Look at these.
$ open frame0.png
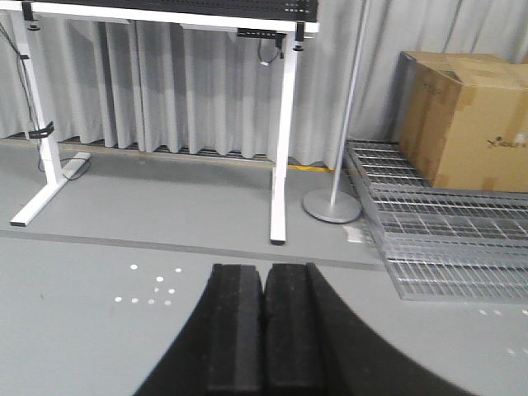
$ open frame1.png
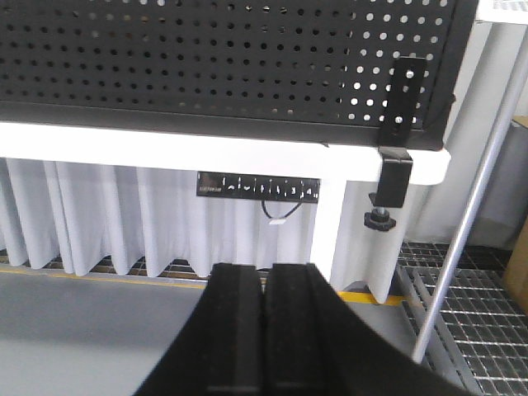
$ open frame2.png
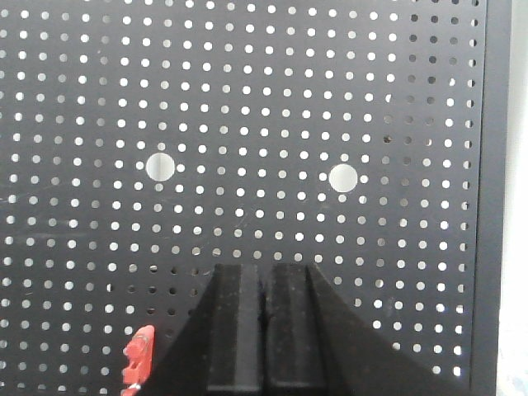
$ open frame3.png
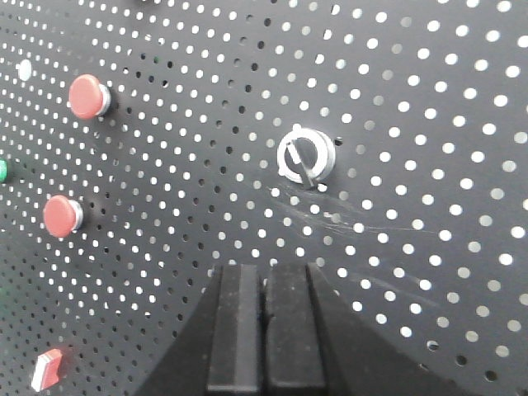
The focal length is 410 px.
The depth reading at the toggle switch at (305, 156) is 0.9 feet.
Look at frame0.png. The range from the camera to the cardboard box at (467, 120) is 5.3 feet.
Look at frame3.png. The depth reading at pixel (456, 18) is 0.8 feet.
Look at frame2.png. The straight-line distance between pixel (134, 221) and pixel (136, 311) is 0.2 feet.
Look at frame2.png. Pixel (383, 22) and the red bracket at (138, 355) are 1.0 feet apart.
